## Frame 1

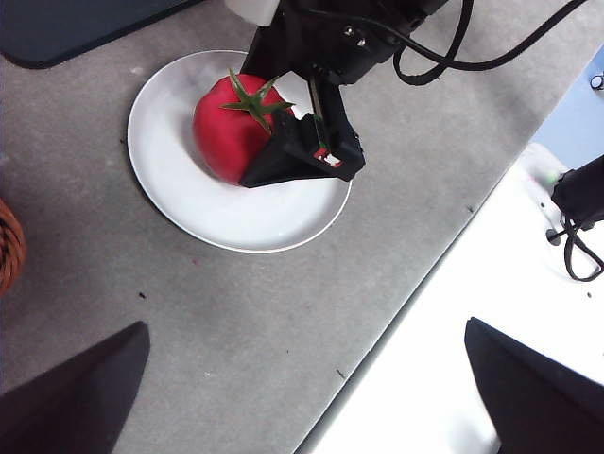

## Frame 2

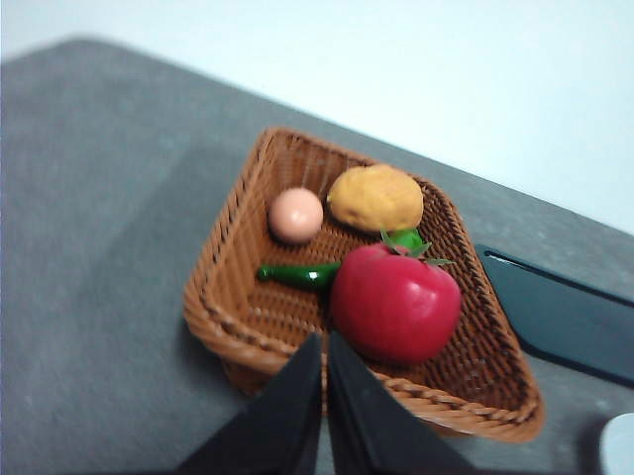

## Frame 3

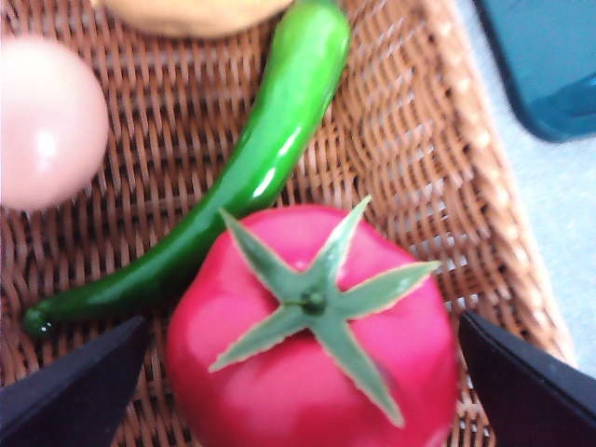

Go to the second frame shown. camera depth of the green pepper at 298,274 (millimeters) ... 311
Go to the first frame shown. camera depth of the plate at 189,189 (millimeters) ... 339
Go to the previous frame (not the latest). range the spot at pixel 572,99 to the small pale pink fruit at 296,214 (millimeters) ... 588
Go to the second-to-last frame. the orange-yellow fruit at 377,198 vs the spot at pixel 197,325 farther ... orange-yellow fruit at 377,198
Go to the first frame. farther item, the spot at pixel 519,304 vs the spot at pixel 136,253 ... spot at pixel 519,304
